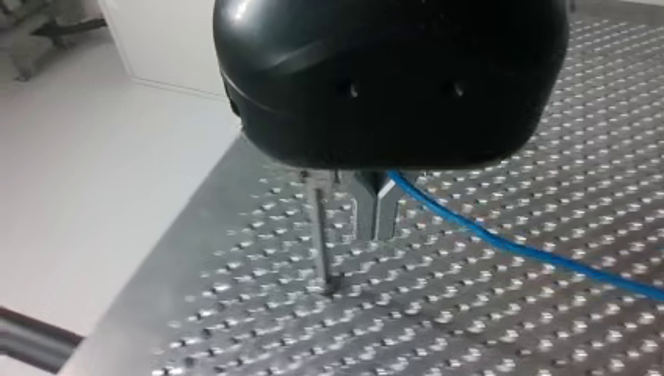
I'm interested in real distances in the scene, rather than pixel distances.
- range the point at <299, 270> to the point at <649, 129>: 343 millimeters
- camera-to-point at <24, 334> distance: 340 millimeters
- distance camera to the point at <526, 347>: 295 millimeters
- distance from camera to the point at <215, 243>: 357 millimeters
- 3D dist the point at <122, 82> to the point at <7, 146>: 437 millimeters
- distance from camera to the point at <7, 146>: 1544 millimeters
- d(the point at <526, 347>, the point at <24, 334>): 343 millimeters
